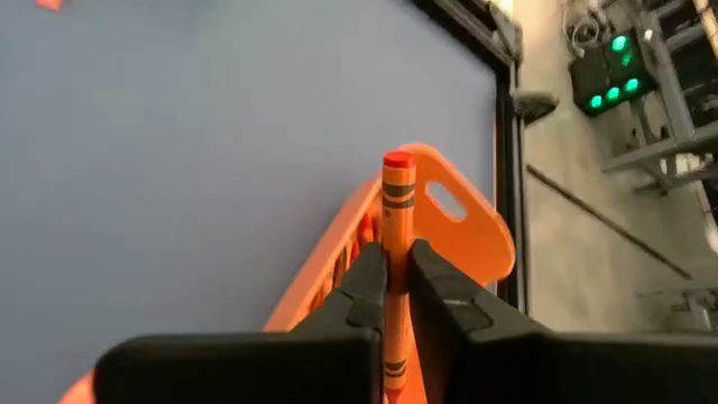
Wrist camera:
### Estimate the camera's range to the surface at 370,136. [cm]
27.2 centimetres.

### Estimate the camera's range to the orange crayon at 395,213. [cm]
9.7 centimetres.

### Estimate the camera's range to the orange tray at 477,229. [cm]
23.8 centimetres.

